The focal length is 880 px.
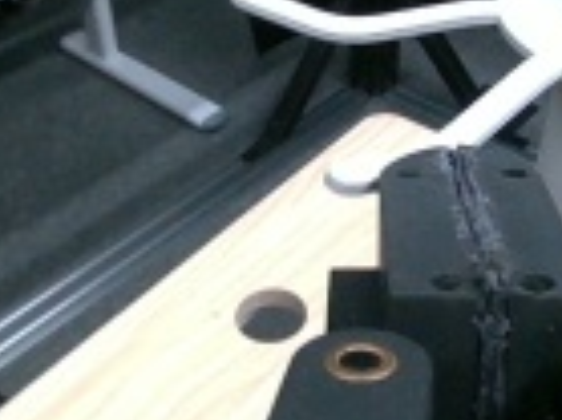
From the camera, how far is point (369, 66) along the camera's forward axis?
76.32 inches

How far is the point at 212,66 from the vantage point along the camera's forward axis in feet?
6.830

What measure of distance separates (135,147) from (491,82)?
0.816 m

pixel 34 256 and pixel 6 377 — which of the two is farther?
pixel 34 256

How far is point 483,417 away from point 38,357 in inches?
58.14

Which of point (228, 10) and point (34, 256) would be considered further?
point (228, 10)

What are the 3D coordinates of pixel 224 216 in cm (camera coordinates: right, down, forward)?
(-10.2, 1.0, 170.4)

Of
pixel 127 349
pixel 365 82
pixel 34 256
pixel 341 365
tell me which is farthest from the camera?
pixel 365 82

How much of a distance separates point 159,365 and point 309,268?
0.425 ft

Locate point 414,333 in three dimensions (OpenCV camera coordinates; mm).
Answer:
(12, 11, 79)

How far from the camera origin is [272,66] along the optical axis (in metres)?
2.072

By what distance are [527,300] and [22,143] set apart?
1.909 m

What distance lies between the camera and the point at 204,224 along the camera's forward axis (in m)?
1.696

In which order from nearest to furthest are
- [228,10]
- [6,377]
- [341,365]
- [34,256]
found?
[341,365], [6,377], [34,256], [228,10]

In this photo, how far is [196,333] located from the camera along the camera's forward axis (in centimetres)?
61.7

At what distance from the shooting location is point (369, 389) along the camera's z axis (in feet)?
0.226

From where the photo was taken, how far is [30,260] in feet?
5.400

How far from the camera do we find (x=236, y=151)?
1.843 metres

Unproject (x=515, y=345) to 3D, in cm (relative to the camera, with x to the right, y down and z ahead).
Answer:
(2.1, 1.2, 7.8)

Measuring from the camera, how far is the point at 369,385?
0.069m

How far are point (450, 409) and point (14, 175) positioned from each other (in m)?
1.822

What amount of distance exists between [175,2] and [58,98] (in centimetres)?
47.7
